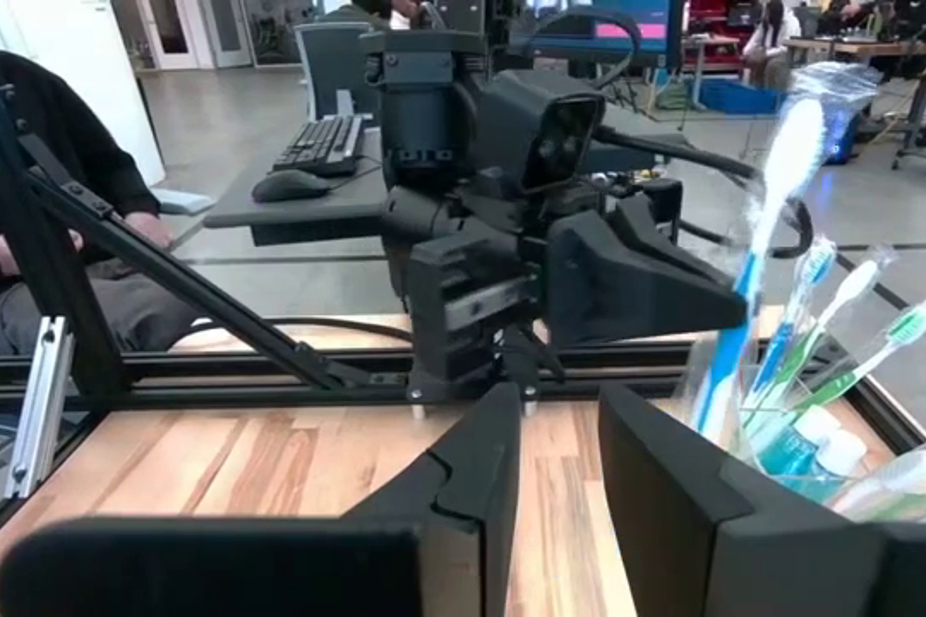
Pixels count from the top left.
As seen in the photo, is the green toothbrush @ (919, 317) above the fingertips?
yes
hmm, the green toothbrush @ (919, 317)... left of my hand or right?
right
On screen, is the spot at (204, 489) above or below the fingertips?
below
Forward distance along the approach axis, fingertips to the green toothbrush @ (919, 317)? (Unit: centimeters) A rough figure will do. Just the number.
24
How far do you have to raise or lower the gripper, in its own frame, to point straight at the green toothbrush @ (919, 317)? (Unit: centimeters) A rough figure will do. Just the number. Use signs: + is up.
-7
